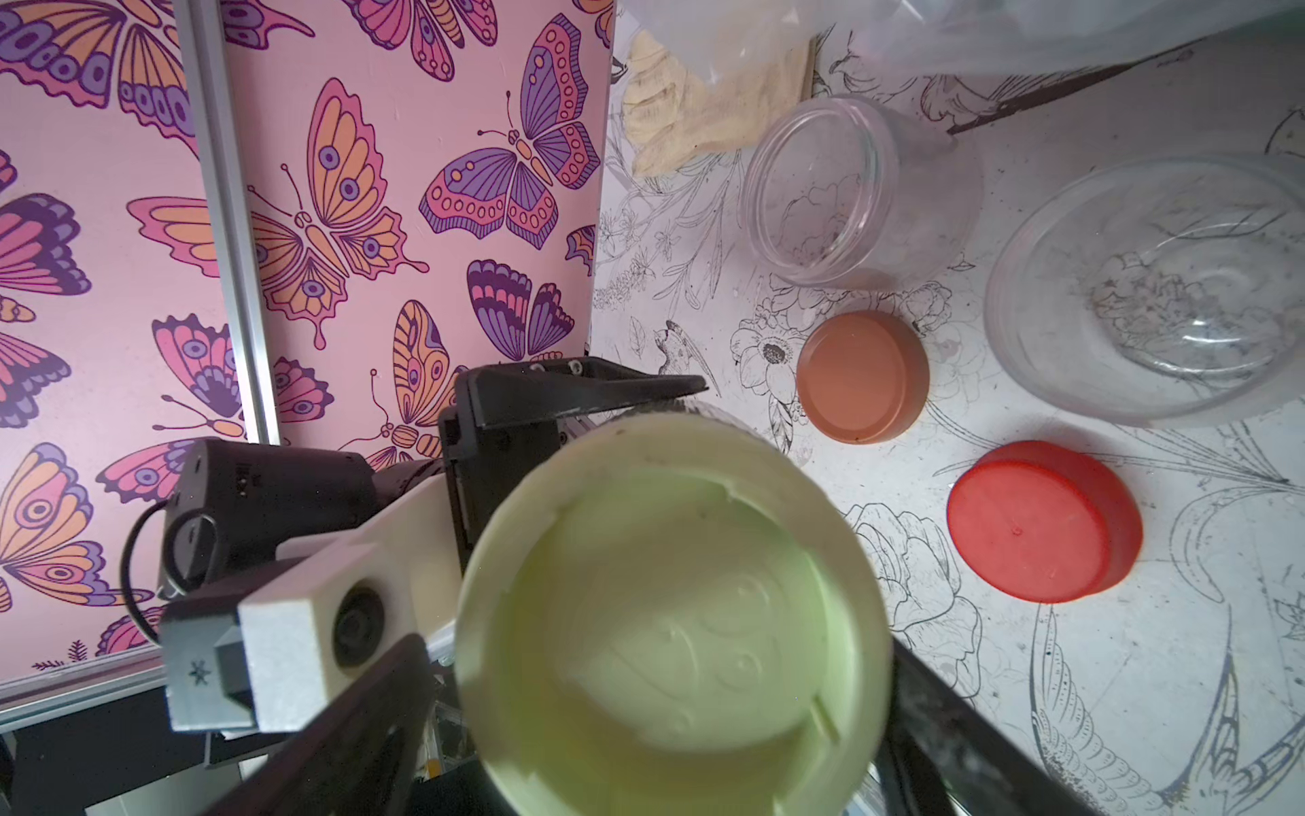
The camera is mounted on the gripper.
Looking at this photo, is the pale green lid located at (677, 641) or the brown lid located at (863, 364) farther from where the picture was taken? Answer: The brown lid lies farther out.
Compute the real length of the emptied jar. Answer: Probably 12.8 centimeters.
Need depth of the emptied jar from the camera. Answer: 19.8 centimeters or so.
